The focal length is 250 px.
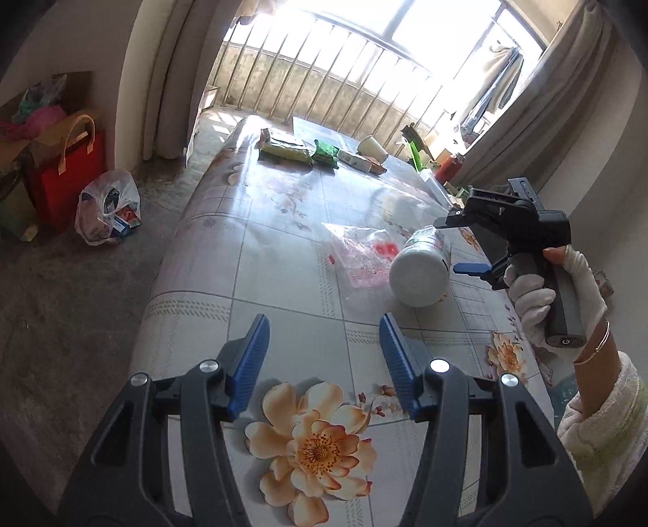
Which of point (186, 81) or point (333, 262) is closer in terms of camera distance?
point (333, 262)

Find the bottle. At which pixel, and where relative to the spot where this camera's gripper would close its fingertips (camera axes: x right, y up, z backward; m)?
[421, 276], offset (0.096, 0.017, -0.105)

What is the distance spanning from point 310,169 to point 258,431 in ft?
1.259

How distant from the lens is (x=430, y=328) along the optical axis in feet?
0.880

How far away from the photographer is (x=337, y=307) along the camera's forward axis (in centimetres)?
23.1

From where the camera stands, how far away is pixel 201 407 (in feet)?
0.177

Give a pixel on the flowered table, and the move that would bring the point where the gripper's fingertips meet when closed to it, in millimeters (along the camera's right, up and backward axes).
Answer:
[283,251], offset (-42, 41, -117)

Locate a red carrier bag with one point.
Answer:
(67, 170)

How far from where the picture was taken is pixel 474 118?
1.319 m

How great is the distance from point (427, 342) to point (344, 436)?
148mm

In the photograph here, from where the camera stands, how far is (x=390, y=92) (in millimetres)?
1713

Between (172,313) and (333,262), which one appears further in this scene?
(333,262)

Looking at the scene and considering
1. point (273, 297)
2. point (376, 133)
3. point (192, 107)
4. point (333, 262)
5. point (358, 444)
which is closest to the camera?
point (358, 444)

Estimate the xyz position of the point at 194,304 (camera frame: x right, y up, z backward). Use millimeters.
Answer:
(-100, -35, -168)

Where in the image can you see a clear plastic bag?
[357, 251]

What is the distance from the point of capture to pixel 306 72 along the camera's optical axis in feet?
5.257

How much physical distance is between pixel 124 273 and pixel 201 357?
68.3cm

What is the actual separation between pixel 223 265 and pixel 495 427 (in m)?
0.212

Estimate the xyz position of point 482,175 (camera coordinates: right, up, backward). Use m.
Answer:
(0.904, 0.475, -1.170)

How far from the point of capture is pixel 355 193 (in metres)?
0.418

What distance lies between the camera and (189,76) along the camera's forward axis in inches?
27.68
